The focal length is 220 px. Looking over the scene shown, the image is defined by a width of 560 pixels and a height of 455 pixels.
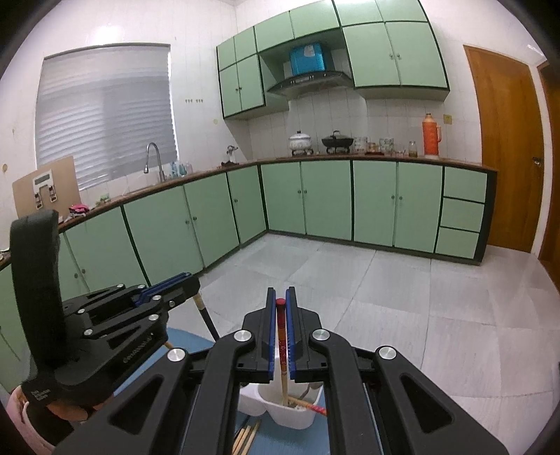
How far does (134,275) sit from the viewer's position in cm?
118.7

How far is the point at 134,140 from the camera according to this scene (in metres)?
1.422

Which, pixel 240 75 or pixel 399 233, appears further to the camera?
pixel 240 75

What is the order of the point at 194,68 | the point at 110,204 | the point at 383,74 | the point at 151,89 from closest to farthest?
1. the point at 110,204
2. the point at 383,74
3. the point at 151,89
4. the point at 194,68

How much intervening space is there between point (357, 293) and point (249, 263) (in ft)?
2.984

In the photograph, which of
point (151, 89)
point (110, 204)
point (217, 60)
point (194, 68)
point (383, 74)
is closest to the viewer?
point (110, 204)

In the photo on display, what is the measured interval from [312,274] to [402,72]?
5.619ft

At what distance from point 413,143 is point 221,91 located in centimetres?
211.8

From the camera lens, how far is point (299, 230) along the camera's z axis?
82.61 inches

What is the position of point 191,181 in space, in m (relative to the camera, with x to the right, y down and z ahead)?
(-0.656, -0.419, 1.457)

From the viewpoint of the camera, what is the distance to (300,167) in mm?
1816

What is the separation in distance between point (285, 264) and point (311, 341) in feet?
5.299

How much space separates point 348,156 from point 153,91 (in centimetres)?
190.6

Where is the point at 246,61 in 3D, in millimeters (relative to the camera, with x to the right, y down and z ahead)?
(-354, -1875, 1686)

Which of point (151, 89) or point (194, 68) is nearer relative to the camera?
point (151, 89)

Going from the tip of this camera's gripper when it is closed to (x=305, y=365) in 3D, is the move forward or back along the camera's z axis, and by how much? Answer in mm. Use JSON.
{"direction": "back", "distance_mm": 64}

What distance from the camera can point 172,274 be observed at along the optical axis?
56.19 inches

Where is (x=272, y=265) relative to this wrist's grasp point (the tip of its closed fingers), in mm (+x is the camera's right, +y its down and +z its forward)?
(-63, 181, 1561)

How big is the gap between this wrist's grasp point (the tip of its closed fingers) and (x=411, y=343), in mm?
1046

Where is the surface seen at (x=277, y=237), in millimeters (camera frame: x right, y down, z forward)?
(-27, -11, 2218)

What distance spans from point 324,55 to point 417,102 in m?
0.982

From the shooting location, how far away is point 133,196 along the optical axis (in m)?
1.116

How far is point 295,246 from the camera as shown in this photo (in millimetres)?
1956

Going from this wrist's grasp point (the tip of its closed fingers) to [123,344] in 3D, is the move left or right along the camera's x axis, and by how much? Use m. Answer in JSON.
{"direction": "left", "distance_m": 0.080}

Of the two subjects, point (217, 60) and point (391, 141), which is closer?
point (391, 141)

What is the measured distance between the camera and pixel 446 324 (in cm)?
83.2

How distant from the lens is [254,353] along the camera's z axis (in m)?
0.071
